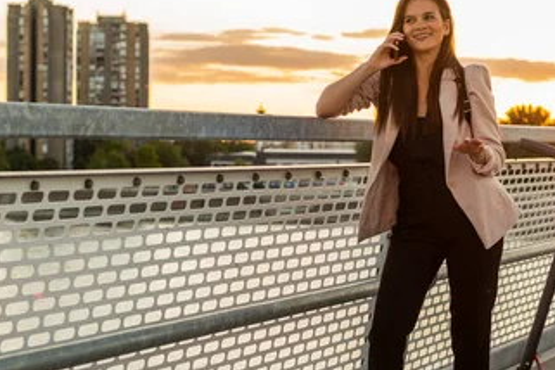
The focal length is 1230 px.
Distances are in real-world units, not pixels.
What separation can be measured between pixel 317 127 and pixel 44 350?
4.91 ft

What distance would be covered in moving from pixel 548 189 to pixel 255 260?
3.22 metres

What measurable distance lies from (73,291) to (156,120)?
0.56m

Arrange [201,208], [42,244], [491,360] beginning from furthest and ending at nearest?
[491,360] → [201,208] → [42,244]

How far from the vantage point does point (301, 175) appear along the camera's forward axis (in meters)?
4.67

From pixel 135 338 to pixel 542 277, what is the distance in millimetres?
4381

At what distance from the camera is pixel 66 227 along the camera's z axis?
11.5 ft

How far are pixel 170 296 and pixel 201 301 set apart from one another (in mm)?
185

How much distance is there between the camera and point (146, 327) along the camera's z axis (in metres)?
3.91

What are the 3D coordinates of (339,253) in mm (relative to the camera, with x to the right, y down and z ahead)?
(260, 285, 5103)

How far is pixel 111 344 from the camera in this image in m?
3.70

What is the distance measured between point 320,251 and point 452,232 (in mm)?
626

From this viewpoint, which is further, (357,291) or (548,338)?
(548,338)

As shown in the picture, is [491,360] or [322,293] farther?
[491,360]

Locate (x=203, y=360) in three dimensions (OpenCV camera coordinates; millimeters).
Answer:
(-266, 627, 4382)

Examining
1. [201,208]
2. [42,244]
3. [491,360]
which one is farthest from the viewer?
[491,360]

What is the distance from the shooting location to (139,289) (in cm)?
390

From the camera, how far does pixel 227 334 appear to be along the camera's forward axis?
4.49 m

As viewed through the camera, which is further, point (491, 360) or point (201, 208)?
point (491, 360)

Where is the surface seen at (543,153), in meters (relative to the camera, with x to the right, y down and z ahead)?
(0.97, -0.12, 4.42)

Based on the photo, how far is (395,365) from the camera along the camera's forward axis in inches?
184

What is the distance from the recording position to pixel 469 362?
477 cm

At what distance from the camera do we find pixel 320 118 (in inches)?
180
